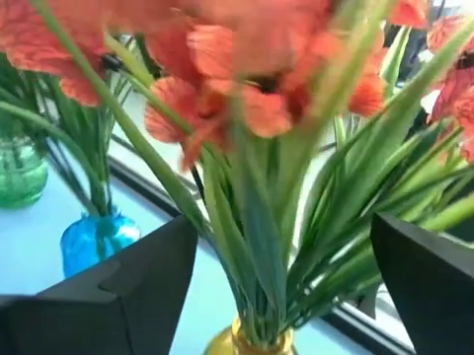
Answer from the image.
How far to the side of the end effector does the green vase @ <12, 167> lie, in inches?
Left: 12.2 in.

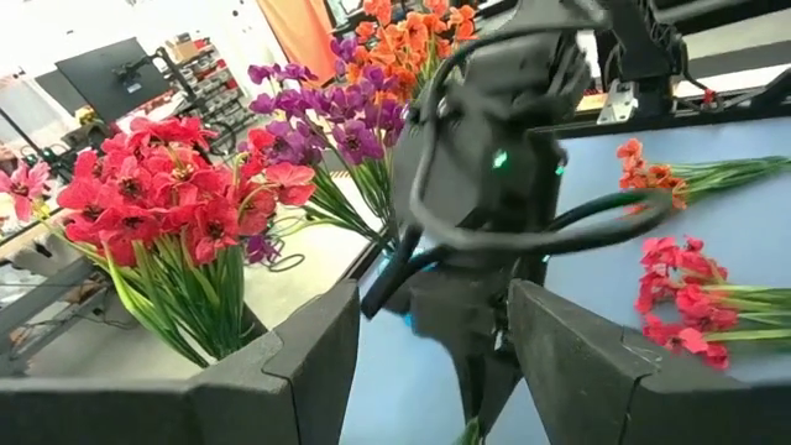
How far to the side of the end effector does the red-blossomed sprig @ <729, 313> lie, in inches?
Right: 10.7 in.

